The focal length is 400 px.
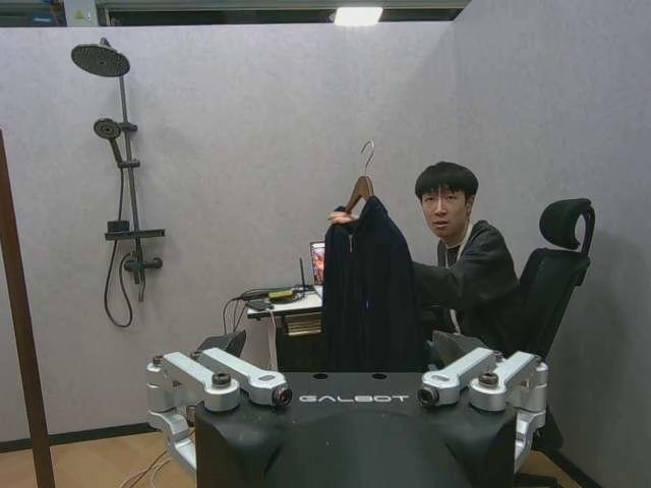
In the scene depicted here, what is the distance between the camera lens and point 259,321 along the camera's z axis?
7.235ft

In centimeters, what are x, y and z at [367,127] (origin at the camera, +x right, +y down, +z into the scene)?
(25.8, -66.7, 222.0)

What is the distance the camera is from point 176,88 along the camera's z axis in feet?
6.820

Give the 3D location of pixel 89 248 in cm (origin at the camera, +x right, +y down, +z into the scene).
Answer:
(-122.3, 0.8, 208.1)

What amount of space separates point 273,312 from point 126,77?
4.767ft

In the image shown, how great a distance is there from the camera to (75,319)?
2.098 m

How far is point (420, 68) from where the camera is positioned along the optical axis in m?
2.231

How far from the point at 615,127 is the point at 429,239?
112.3 centimetres

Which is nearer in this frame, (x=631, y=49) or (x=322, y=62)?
(x=631, y=49)

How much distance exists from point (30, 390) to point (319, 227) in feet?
4.739

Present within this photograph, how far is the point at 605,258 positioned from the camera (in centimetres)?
134.7

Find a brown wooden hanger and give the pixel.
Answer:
[361,189]

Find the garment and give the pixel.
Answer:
(366, 288)

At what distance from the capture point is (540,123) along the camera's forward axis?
5.267ft

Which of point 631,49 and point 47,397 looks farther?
point 47,397

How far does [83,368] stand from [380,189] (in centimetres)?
187.9

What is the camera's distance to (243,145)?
2.143 metres

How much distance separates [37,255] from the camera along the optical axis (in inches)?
80.74

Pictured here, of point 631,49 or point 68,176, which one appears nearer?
point 631,49
